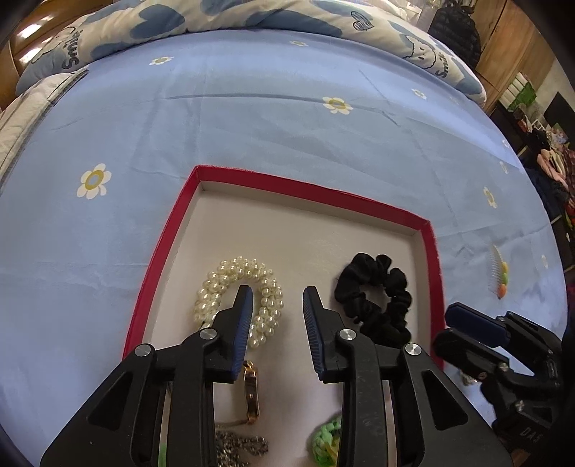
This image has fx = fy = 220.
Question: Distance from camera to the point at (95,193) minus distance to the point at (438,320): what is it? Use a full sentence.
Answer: The offset in depth of the point at (95,193) relative to the point at (438,320) is 0.028 metres.

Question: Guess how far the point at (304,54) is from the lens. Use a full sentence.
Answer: The point at (304,54) sits 0.351 metres from the camera.

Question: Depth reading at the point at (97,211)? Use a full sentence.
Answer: The depth of the point at (97,211) is 0.152 metres.

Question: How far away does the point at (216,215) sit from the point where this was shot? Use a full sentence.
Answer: The camera is separated from the point at (216,215) by 0.170 metres.

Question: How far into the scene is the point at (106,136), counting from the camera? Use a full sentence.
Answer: The scene depth at the point at (106,136) is 0.190 metres.

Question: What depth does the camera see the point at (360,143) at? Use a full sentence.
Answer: The depth of the point at (360,143) is 0.234 metres.

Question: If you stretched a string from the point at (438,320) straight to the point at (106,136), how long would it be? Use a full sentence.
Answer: The Euclidean distance from the point at (438,320) to the point at (106,136) measures 0.388 metres.

